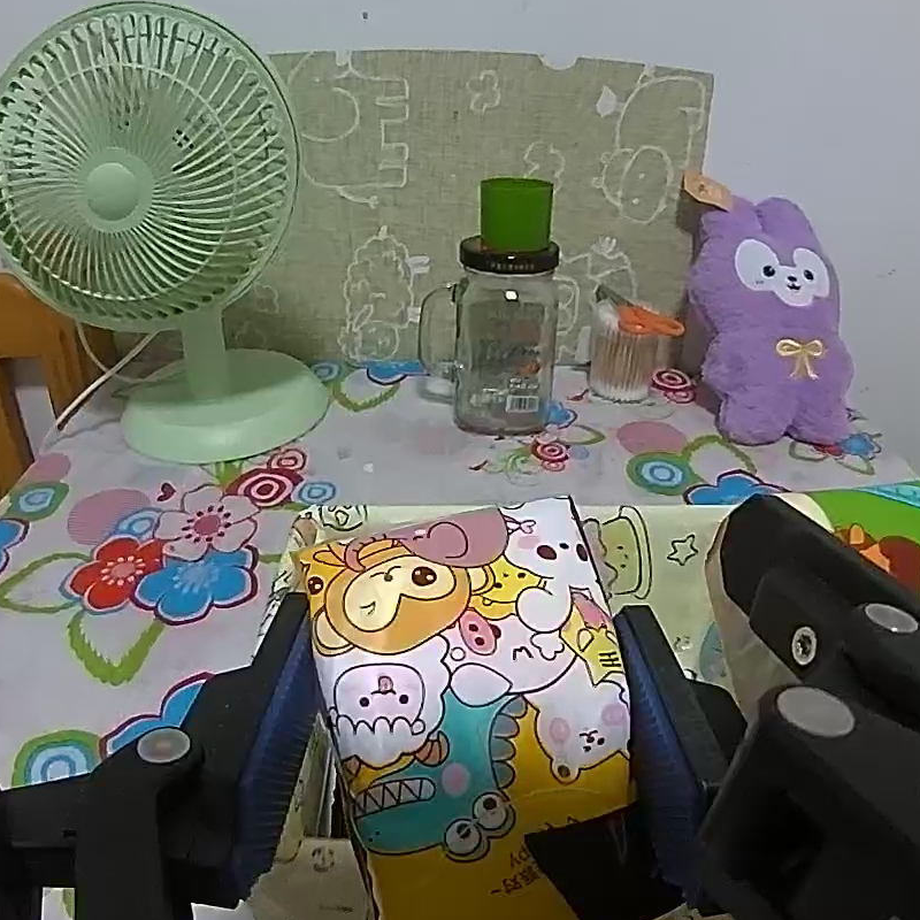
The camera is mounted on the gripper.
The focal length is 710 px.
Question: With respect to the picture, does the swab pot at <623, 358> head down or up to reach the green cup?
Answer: Up

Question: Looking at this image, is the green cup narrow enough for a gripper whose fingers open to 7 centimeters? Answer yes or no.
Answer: Yes

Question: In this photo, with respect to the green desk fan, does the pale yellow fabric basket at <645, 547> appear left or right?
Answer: Right

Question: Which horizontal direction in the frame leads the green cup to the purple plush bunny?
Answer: Right

